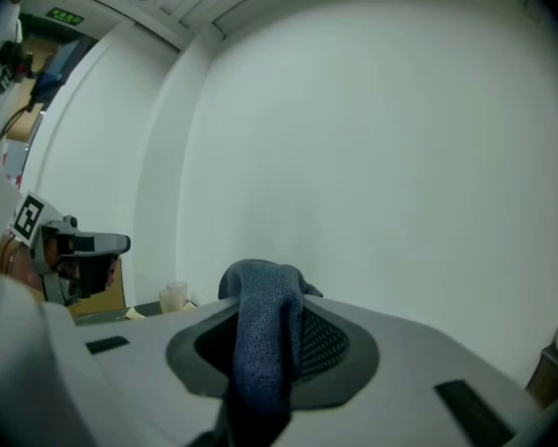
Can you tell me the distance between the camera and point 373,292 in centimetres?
28.4

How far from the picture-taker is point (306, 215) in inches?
14.50

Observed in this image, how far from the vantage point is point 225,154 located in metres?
0.523

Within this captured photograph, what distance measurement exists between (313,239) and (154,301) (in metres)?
0.697

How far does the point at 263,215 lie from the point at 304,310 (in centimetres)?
36.0

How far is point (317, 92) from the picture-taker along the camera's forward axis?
1.210ft

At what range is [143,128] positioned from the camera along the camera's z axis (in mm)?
587

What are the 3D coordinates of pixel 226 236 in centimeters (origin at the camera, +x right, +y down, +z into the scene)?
(-17.2, 4.2, 48.8)

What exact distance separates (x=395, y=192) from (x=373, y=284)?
7.84 inches

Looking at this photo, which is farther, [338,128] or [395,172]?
[338,128]

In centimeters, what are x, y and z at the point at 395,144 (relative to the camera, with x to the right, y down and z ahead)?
(26.6, -17.7, 27.5)

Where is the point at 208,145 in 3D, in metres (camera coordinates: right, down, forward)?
(-0.302, -0.339, 0.578)

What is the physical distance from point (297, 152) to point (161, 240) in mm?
656

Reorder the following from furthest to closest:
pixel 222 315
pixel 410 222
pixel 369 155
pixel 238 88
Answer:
1. pixel 238 88
2. pixel 369 155
3. pixel 410 222
4. pixel 222 315

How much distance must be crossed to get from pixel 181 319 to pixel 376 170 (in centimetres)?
39.0

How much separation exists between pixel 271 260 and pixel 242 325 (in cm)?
34.0

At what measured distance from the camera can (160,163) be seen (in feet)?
1.834

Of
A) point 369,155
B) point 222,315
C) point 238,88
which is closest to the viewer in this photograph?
point 222,315

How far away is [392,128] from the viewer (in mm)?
277

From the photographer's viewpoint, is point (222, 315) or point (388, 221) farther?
point (388, 221)

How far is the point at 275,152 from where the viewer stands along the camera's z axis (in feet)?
1.393

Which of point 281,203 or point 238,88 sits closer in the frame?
point 281,203

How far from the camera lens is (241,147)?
491mm
